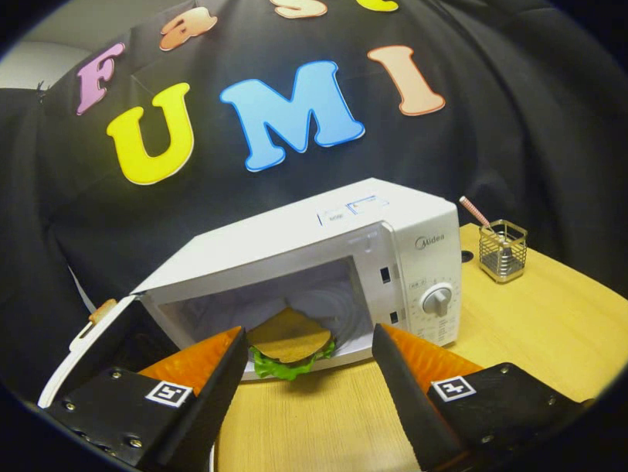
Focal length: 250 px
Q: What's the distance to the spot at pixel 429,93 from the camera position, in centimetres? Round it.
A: 59 centimetres
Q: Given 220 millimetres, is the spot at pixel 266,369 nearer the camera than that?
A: no
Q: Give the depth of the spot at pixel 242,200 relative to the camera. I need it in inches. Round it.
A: 26 inches
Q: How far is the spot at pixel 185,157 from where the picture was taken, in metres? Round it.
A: 0.63 metres
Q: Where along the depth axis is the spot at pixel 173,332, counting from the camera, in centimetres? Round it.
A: 27 centimetres
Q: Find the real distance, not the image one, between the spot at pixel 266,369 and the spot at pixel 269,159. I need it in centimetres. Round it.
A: 57 centimetres
